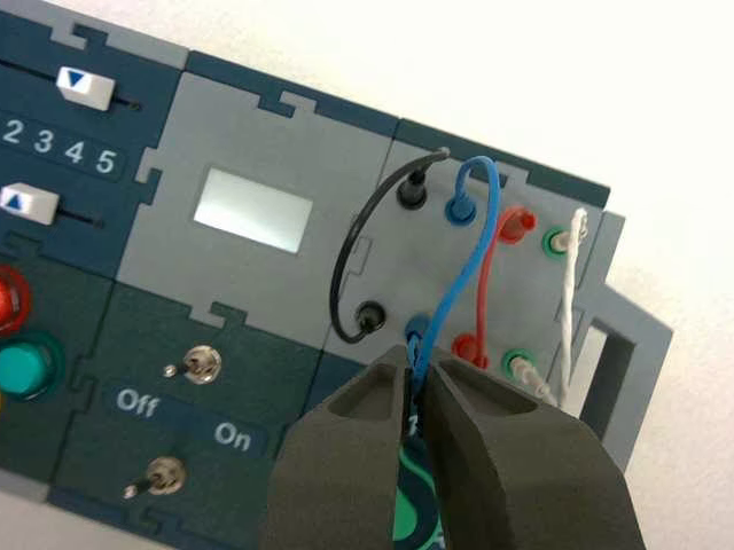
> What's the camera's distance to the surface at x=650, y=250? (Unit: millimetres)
295
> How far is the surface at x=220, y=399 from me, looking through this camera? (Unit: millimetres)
220
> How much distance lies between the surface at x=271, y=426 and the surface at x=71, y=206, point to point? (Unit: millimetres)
133
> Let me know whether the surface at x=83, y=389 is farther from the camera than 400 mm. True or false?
False
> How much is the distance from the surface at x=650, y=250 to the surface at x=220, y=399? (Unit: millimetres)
262
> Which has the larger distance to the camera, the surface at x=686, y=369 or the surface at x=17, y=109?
surface at x=686, y=369
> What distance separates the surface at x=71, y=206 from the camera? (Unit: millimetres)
221
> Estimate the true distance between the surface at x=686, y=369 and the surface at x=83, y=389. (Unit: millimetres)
335
